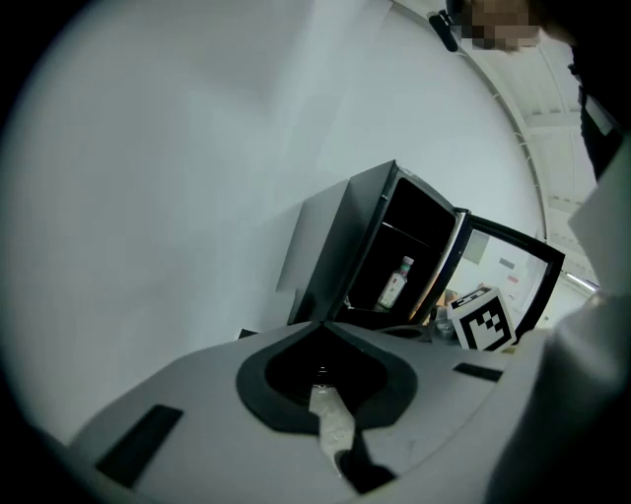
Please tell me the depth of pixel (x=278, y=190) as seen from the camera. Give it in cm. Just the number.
58.9

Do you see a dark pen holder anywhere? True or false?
false

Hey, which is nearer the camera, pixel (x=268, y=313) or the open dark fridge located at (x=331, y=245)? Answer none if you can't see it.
open dark fridge located at (x=331, y=245)

